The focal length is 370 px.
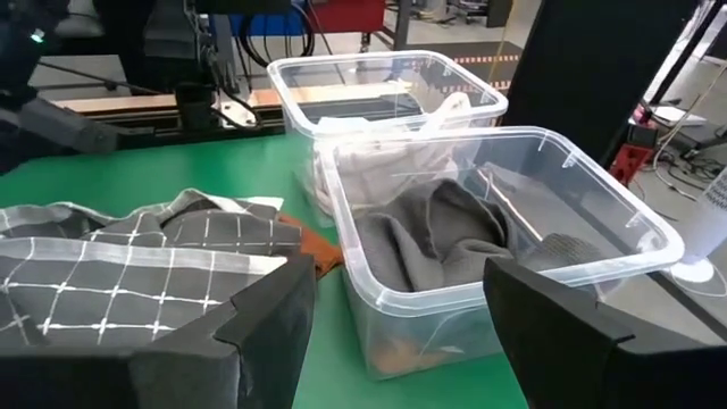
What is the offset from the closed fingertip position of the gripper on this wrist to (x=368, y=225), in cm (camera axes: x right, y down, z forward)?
(-0.9, -0.1, 21.7)

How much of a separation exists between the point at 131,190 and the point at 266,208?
22.6 centimetres

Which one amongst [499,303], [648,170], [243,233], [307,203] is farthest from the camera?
[648,170]

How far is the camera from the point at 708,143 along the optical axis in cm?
244.4

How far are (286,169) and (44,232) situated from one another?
0.285m

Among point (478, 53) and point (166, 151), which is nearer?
point (166, 151)

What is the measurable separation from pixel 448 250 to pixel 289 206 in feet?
0.768

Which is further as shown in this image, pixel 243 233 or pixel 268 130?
pixel 268 130

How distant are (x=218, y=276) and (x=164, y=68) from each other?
1.116 feet

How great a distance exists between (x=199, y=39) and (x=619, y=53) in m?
1.700

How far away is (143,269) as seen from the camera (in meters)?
0.311

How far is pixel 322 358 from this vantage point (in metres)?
0.332

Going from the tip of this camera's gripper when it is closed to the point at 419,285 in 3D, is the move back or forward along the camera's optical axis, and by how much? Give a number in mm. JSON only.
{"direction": "forward", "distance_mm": 168}

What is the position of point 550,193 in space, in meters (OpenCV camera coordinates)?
(0.191, -0.013, 0.382)

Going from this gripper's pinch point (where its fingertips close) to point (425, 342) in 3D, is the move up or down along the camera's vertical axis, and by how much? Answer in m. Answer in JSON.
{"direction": "down", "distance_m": 0.086}

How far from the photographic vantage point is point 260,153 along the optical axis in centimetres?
56.6

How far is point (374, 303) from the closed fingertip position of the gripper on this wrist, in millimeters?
111

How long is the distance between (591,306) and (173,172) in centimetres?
54.7

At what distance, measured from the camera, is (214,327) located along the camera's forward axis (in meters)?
0.062

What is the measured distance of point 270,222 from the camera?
14.20 inches

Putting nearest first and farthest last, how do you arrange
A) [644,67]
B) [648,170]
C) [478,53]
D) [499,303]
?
[499,303]
[644,67]
[648,170]
[478,53]

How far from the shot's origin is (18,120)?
0.260 m

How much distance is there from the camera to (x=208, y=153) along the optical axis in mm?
554

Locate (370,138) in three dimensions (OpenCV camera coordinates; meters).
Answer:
(0.003, -0.063, 0.342)

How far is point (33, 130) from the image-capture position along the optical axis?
0.265 meters

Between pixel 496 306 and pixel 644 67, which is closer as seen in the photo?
pixel 496 306

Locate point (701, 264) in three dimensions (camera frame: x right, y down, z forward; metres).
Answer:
(1.520, 0.266, 1.654)
